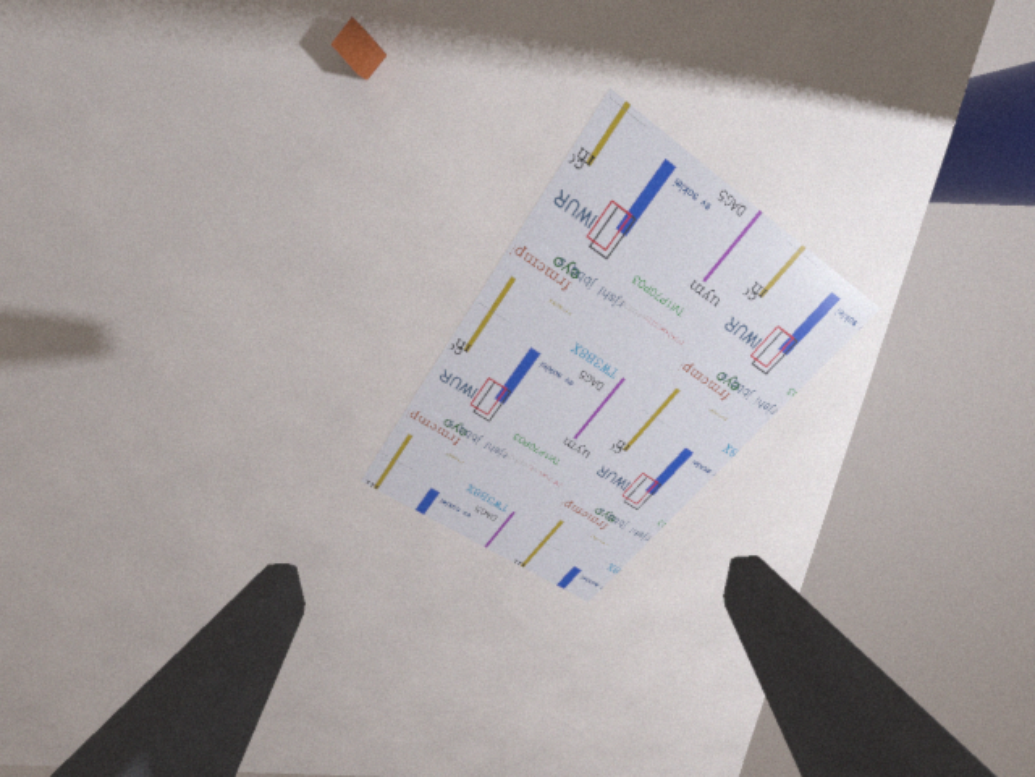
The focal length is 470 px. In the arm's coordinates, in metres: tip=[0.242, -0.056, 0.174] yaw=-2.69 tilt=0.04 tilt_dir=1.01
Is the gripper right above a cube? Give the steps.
Cube: pixel (358, 49)
Where the gripper would land: (523, 339)
Offset right in the picture ~ -0.078 m
Offset up in the picture ~ 0.152 m
Picture right, in the arm's axes = (cos(yaw), sin(yaw)) = (cos(-2.69), sin(-2.69)) = (-0.900, -0.436)
Picture up, in the arm's axes = (-sin(yaw), cos(yaw)) = (0.436, -0.900)
Move = offset right * picture right + offset up * picture up = -0.078 * (-0.900, -0.436) + 0.152 * (0.436, -0.900) = (0.136, -0.103) m
Goal = tip + move = (0.242, -0.056) + (0.136, -0.103) = (0.378, -0.159) m
Distance to move = sqrt(0.136**2 + (-0.103)**2) = 0.171 m
Lined up (within 0.02 m)? 0.171 >= 0.02, so no
